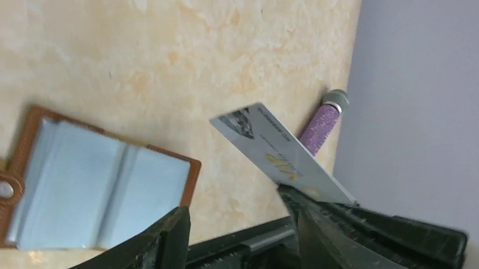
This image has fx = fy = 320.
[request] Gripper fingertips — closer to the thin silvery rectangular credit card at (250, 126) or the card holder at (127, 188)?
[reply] thin silvery rectangular credit card
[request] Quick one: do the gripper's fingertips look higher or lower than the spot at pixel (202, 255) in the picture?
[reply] higher
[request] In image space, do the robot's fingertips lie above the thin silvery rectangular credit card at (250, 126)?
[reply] no
